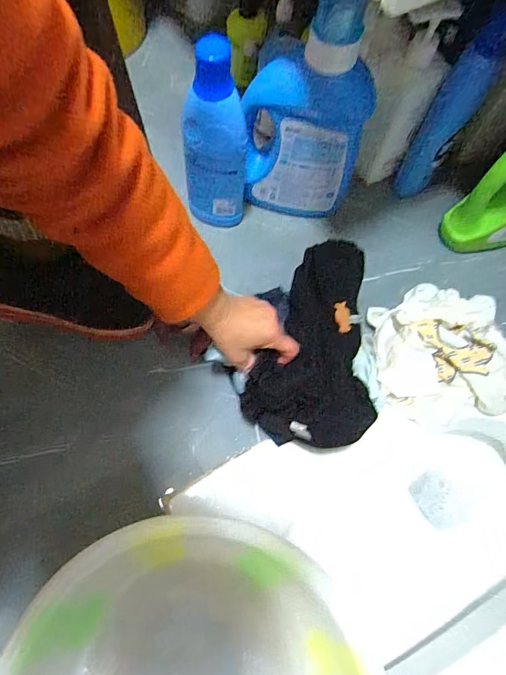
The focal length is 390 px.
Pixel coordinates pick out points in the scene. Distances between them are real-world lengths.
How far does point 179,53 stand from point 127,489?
0.77 m

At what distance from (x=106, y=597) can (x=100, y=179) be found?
1.392 feet

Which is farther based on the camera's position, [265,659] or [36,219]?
[265,659]

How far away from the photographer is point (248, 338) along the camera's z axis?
451mm

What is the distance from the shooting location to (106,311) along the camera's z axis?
532 millimetres

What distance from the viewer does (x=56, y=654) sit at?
1.120ft

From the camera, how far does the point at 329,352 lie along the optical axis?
0.53 m

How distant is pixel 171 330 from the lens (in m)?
0.55

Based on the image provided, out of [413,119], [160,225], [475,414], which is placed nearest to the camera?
[160,225]

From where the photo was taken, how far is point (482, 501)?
71.3 cm

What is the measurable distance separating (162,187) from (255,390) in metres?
0.28

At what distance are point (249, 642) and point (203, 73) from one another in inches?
25.18

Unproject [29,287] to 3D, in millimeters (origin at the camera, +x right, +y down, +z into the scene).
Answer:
(-297, -63, 502)

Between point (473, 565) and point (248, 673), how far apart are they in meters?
0.45

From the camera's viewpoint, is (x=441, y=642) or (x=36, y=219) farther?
(x=441, y=642)

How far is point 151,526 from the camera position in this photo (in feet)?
1.19

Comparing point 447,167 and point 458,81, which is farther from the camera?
point 447,167

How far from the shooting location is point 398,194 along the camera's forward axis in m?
0.69

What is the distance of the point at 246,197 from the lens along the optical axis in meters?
0.67

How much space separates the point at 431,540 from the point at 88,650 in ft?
1.78

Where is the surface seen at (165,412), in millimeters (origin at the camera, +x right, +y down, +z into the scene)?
(-125, 108, 531)

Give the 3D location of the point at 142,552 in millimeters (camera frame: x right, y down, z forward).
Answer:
(-117, 229, 378)

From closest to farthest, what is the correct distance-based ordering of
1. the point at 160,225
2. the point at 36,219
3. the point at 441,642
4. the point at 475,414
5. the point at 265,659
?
the point at 36,219, the point at 160,225, the point at 265,659, the point at 441,642, the point at 475,414
